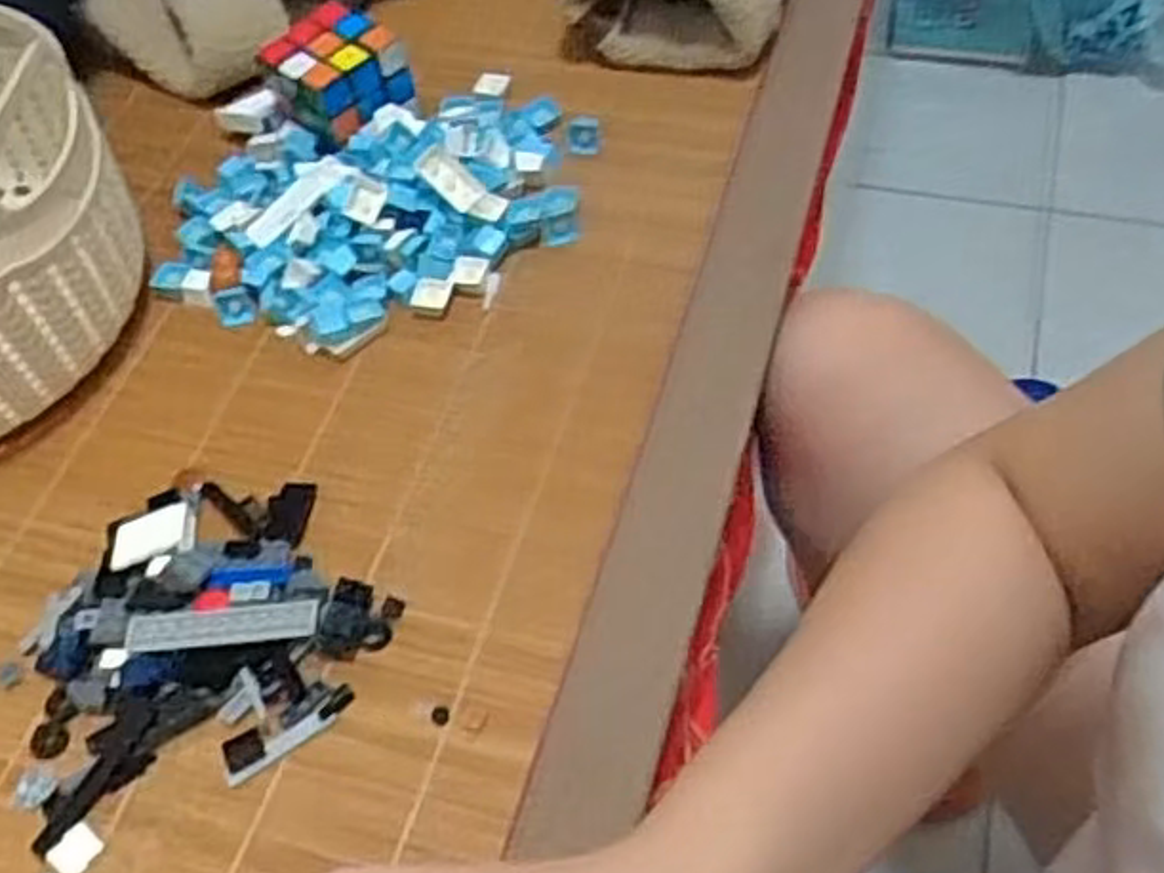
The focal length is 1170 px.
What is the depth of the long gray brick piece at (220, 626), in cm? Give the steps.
Endpoints: (123, 635), (318, 619)
Actual size ≈ 8.2 cm
Apparent size = √((318 - 123)² + (635 - 619)²) = 196 px
Distance from the camera = focal length · actual size / apparent size = 1170 · 8.2 / 196 = 48.9 cm
